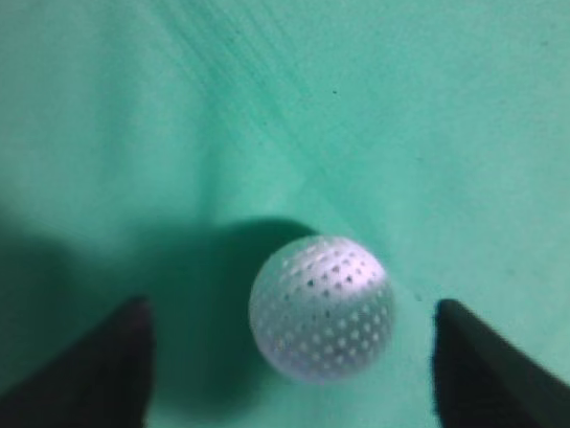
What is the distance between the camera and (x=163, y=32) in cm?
17.6

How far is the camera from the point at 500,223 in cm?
16.5

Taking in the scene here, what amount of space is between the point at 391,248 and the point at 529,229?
44mm

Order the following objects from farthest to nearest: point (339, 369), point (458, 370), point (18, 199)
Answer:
1. point (18, 199)
2. point (339, 369)
3. point (458, 370)

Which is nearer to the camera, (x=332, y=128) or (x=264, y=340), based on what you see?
(x=264, y=340)

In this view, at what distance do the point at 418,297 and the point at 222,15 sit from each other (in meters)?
0.116

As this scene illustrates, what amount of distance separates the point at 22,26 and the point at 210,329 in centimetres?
12.6

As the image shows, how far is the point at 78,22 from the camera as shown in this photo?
18.0cm

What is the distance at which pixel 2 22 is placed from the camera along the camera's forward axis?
0.183 m

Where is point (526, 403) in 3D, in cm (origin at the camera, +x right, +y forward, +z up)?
(3.6, 7.8, -2.8)

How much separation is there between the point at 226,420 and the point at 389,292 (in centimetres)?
7.4

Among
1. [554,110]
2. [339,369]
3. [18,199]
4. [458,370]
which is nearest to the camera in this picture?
[458,370]

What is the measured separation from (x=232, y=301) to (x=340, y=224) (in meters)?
0.044

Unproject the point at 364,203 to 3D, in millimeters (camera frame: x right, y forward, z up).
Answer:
(26, 169, 3)

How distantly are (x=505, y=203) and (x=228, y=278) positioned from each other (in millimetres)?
94

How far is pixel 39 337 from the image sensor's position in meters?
0.182

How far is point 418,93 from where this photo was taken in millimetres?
166

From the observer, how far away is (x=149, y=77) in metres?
0.177

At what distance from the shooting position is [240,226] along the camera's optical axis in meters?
0.174

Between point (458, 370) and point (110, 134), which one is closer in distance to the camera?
point (458, 370)

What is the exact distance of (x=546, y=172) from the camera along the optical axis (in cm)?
16.2

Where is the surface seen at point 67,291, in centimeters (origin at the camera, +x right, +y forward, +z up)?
(-7.5, 18.1, -2.6)
